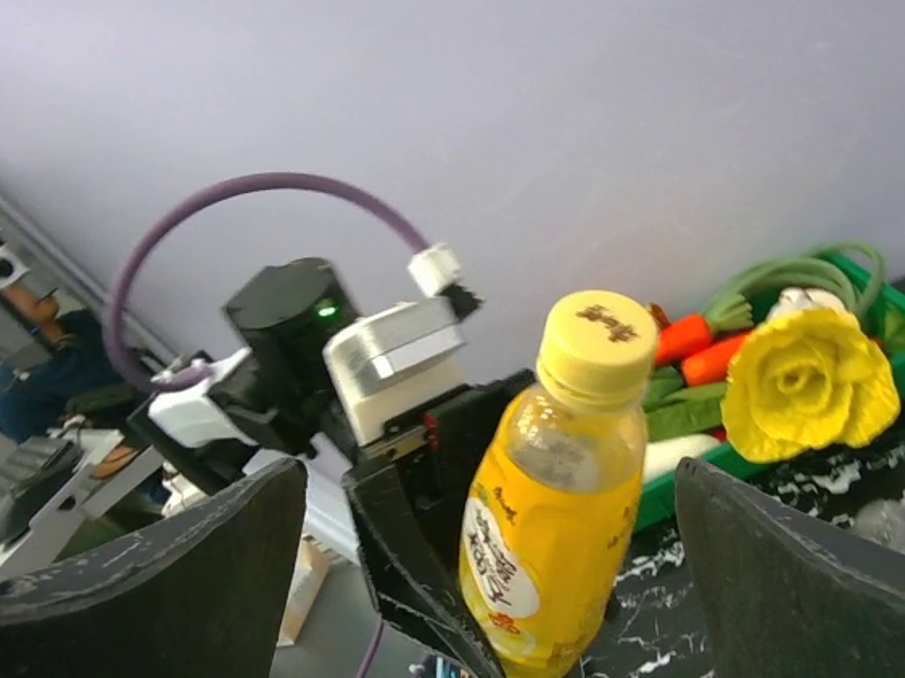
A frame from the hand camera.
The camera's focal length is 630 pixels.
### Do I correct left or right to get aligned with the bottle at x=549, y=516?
right

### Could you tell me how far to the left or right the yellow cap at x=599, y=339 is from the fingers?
right: 2.7 centimetres

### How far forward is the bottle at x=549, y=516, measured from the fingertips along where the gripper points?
1.7 centimetres

